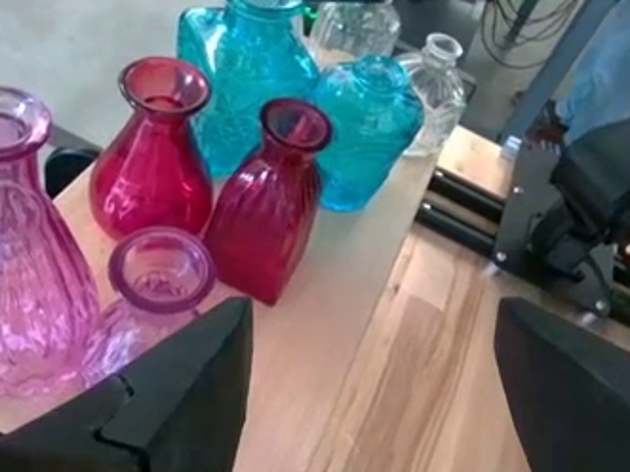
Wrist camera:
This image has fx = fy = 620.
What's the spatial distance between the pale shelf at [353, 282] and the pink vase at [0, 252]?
~20.6 centimetres
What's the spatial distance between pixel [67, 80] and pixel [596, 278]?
~172.6 centimetres
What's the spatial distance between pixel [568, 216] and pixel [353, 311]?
~31.3 centimetres
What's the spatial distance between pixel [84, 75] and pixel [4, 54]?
~24.3 centimetres
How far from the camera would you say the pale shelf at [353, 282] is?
~38.1 centimetres
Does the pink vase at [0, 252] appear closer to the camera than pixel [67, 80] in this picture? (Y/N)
Y
